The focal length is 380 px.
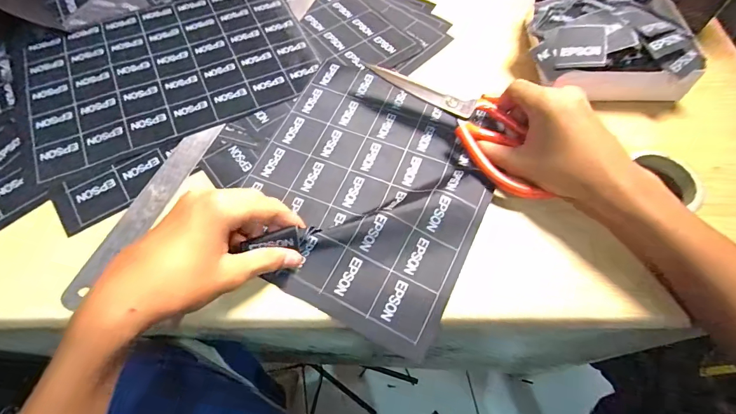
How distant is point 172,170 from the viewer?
34.2 cm

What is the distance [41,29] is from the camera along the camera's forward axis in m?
0.425

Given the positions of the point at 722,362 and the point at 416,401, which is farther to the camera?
the point at 416,401

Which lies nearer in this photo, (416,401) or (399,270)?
(399,270)

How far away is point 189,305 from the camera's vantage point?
0.226m

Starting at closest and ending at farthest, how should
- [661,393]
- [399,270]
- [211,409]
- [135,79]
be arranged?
1. [399,270]
2. [135,79]
3. [211,409]
4. [661,393]

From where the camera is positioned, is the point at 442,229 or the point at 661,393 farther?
the point at 661,393

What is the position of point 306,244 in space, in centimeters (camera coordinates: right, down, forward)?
(-4.7, 2.9, 29.5)

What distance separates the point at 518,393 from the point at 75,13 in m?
1.062

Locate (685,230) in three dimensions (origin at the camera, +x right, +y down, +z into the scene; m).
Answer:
(0.214, 0.016, 0.258)

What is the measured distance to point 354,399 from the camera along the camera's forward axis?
920 mm

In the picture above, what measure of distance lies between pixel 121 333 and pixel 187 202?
0.262ft

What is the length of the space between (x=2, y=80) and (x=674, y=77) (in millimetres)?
654

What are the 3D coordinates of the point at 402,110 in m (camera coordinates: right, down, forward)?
(0.034, -0.096, 0.379)

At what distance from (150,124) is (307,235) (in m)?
0.204

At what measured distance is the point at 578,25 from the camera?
35.8 cm

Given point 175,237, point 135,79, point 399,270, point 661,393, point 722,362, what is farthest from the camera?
point 661,393

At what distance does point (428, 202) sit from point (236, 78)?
0.789ft

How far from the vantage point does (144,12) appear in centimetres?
44.4

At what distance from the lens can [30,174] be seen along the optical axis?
1.122ft

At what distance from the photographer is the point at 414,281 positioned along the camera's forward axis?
0.968ft

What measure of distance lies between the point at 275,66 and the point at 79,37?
224mm

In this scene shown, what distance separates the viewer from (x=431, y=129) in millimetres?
367
